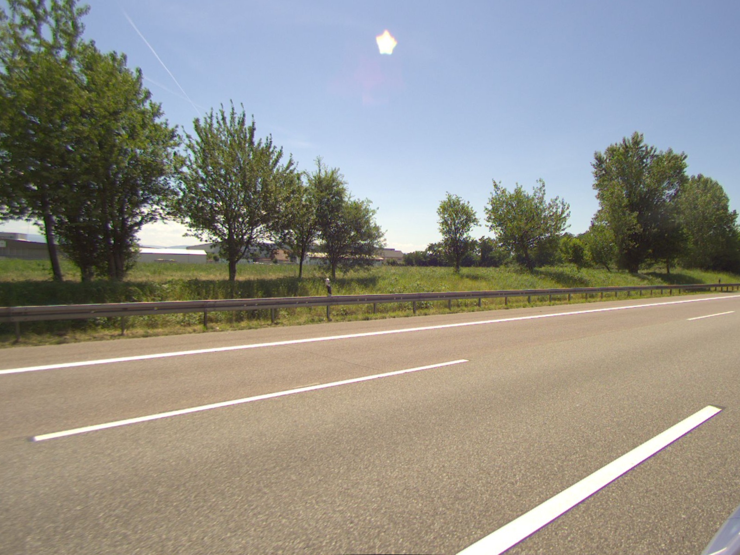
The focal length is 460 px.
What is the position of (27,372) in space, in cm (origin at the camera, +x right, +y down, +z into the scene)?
(-516, 137, 717)

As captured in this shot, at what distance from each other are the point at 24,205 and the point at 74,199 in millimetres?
1374

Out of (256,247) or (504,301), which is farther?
(504,301)

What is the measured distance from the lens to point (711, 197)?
61389mm

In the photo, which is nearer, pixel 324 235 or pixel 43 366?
pixel 43 366

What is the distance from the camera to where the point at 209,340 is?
10.3 metres

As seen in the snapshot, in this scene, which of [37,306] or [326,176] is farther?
[326,176]

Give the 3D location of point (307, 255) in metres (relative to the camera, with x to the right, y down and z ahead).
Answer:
(-3.11, -1.08, 23.07)

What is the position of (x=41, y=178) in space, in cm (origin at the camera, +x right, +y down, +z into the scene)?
(-947, -276, 1366)

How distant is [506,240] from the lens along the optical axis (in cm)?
3354

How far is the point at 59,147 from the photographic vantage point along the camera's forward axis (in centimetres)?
1361

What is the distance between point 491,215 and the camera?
34.3m

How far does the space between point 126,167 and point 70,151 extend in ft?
5.17

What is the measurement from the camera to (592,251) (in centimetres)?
4269

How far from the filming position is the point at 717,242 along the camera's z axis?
62494mm

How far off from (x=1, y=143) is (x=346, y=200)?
13182mm

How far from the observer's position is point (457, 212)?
2978 cm

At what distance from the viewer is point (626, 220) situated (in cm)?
4400

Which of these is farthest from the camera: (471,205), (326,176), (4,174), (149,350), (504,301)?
(471,205)

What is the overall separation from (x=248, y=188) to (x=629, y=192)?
44147 millimetres

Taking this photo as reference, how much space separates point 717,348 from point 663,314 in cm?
828

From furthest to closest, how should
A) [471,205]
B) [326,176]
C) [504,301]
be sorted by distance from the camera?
1. [471,205]
2. [504,301]
3. [326,176]

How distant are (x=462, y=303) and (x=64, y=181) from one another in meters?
15.8
